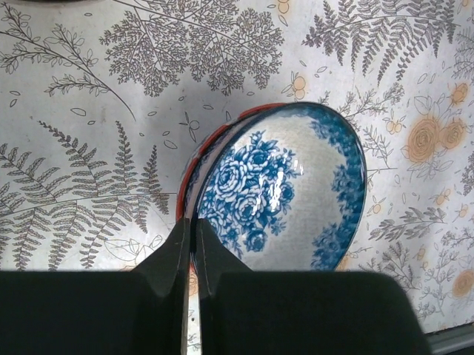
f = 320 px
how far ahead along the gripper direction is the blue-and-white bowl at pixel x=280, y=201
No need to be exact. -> 3 centimetres.
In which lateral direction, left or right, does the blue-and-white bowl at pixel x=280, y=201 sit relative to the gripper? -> Right.
